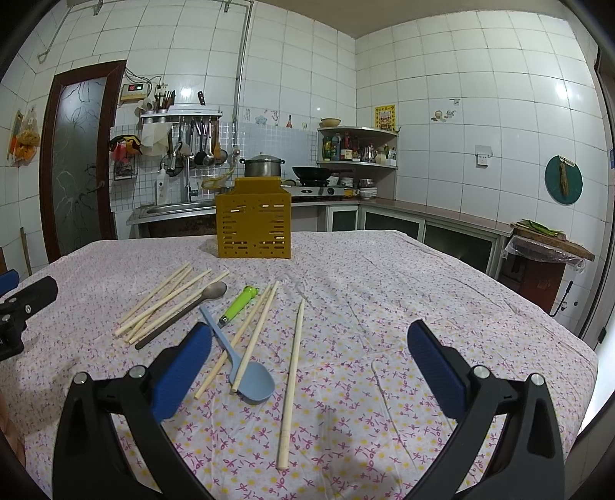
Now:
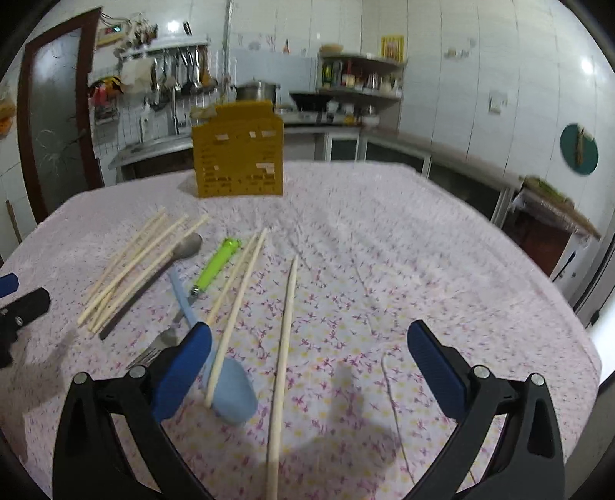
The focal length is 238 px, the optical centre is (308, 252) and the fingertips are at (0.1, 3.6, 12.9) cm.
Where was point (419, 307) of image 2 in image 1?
[401, 329]
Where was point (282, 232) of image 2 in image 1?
[291, 284]
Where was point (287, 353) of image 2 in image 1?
[297, 359]
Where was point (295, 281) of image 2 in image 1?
[303, 316]
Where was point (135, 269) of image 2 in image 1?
[168, 303]
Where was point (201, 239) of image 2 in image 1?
[226, 286]
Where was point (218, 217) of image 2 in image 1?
[238, 273]
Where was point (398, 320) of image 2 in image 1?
[384, 339]
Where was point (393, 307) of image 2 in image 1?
[380, 331]
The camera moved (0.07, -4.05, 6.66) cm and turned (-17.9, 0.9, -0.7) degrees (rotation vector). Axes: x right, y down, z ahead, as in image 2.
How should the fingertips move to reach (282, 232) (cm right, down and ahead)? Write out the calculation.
Match in image 1: (291, 284)
Lens distortion: small
Without the rotation = (291, 284) rotated by (17.9, -0.9, 0.7) degrees = (287, 209)
Disparity in y = 209 - 232 = -23 px
Pixels from centre = 209 - 252 = -43 px
Depth = (focal length * move down - pixels from centre * move ahead) / disparity = (238 * (-4.05) - (-43) * 6.66) / (-23) = (-963.9 - (-286.38)) / (-23) = -677.52 / (-23) = 29.5 cm
Right of the camera = (x - centre x) * depth / focal length = (282 - 308) * 29.5 / 238 = -3.2 cm
Down from the camera = (y - centre y) * depth / focal length = (232 - 252) * 29.5 / 238 = -2.5 cm
From the fingertips = (right, down, depth) - fingertips = (-3.2, -2.5, 29.5) - (0.1, 3.6, 12.9) = (-3.3, -6.1, 16.6) cm
Between the fingers? no
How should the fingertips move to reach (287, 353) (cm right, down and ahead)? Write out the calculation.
Match in image 1: (297, 359)
Lens distortion: small
Without the rotation = (297, 359) rotated by (17.9, -0.9, 0.7) degrees = (294, 278)
Disparity in y = 278 - 353 = -75 px
Pixels from centre = 278 - 252 = 26 px
Depth = (focal length * move down - pixels from centre * move ahead) / disparity = (238 * (-4.05) - 26 * 6.66) / (-75) = (-963.9 - 173.16) / (-75) = -1137.06 / (-75) = 15.2 cm
Right of the camera: about -1.4 cm
Down from the camera: about 6.9 cm
From the fingertips = (right, down, depth) - fingertips = (-1.4, 6.9, 15.2) - (0.1, 3.6, 12.9) = (-1.5, 3.3, 2.3) cm
Between the fingers? no
